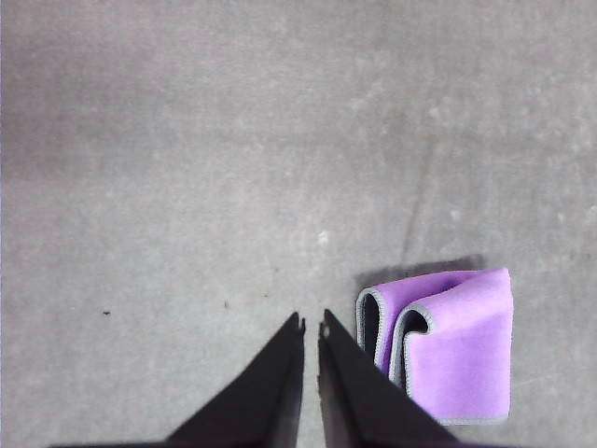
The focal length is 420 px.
Question: Camera-to-point at column 493, row 261 range?
Answer: 0.38 meters

Question: Give me the range from the camera to the point at column 478, row 371.
Answer: 0.37 meters

Question: What's the camera's distance to the point at column 293, row 221?
Answer: 0.31 meters

Question: How far is the point at column 293, row 221 located from the point at column 493, row 261?
Answer: 0.20 meters

Question: Distance of the point at column 474, row 343 from the lens?
Answer: 0.36 meters

Question: I need the depth offset of the point at column 558, row 35 relative to the point at column 438, row 218, please.
Answer: 0.06 meters

Question: What's the as-the-crow-flies distance from the point at column 558, row 35 to the point at column 474, row 343?
Answer: 0.31 meters

Question: Any idea how far the point at column 457, row 259 is from the point at column 478, row 371?
Answer: 0.10 meters

